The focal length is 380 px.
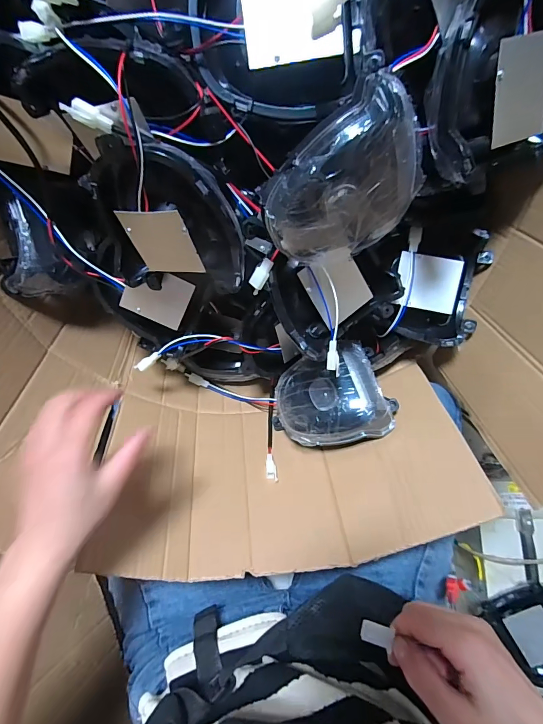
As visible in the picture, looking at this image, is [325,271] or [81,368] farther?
[81,368]

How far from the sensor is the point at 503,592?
2.016 ft

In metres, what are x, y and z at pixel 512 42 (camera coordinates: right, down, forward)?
(0.175, -0.232, 0.273)

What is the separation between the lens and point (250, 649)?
1.107 ft

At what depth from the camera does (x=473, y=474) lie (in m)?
0.381

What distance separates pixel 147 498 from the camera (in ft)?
1.322

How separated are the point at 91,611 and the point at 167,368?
0.323 meters

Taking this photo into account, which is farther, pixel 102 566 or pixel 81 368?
pixel 81 368

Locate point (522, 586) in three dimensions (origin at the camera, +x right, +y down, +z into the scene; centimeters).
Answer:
(40.0, 35.8, 59.9)

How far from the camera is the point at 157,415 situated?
49.0cm

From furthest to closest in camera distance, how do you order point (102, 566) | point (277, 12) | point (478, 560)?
point (478, 560) → point (102, 566) → point (277, 12)

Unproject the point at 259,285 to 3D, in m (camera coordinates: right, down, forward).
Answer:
(-0.011, -0.076, 0.373)

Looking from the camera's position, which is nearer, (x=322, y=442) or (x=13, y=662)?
(x=13, y=662)

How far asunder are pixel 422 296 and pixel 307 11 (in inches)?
11.28

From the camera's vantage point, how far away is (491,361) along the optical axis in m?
0.418

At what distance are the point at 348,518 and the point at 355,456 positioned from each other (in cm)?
7.7

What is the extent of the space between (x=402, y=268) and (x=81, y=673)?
597 mm

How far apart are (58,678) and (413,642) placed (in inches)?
15.72

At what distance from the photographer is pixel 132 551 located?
356mm

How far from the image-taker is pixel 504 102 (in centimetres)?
29.1

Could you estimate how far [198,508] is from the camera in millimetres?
417

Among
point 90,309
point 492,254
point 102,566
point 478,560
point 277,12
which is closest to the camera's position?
point 277,12

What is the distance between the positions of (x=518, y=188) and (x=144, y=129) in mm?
365
